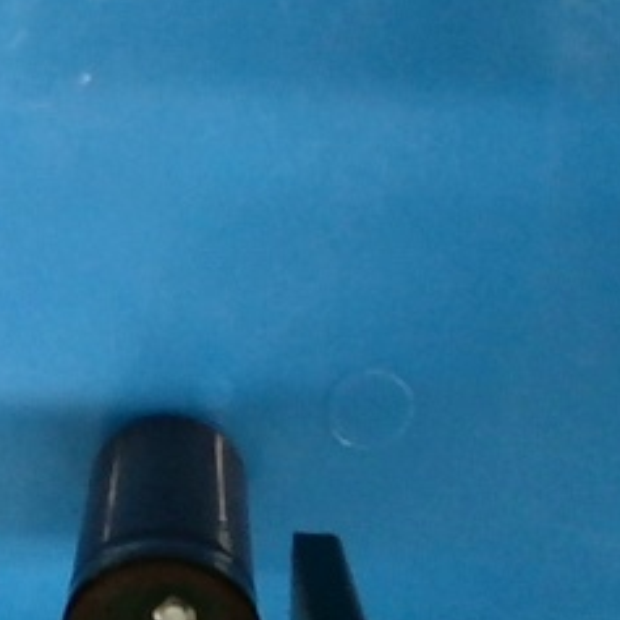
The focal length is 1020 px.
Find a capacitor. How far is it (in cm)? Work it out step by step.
Location: (166, 571)
Endpoints: (74, 567), (252, 567)
Size in the image = 252 - 74 = 178 px
Physical size ≈ 2.8 cm
Depth = focal length * physical size / size in the image = 1020 * 2.8 / 178 = 16.0 cm
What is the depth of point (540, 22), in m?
0.169
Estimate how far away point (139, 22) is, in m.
0.169
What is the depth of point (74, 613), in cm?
15.1
